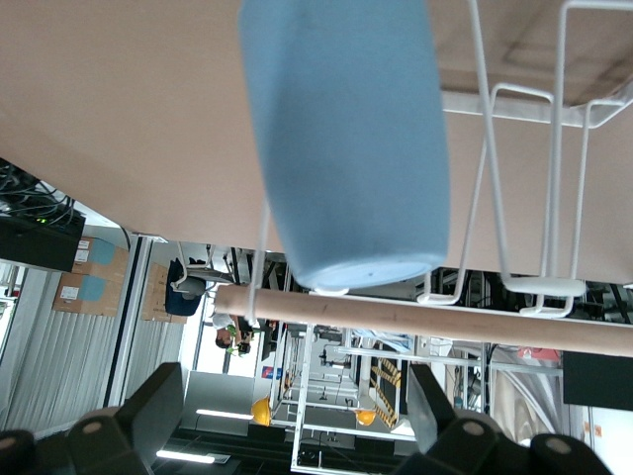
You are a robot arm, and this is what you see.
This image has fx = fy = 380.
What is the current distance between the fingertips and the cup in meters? That's about 0.107 m.
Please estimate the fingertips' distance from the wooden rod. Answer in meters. Close to 0.065 m.
